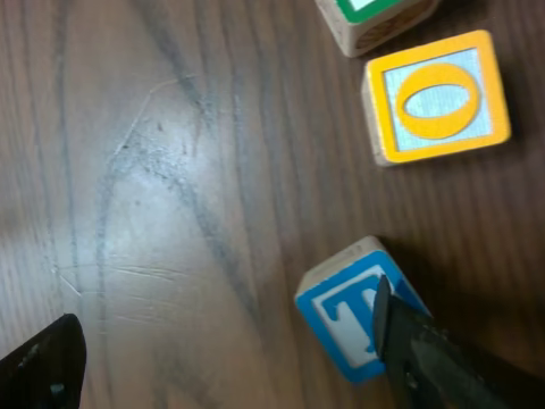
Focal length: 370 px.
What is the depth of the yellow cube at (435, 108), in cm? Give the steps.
Physical size ≈ 2.9 cm
Opposite edges: (422, 46), (445, 153)
Apparent size = √((445 − 422)² + (153 − 46)²) = 109 px
Depth = focal length × physical size ÷ apparent size = 370 × 2.9 ÷ 109 = 9.8 cm
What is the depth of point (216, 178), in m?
0.149
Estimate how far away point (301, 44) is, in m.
0.135
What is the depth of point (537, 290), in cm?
11.5
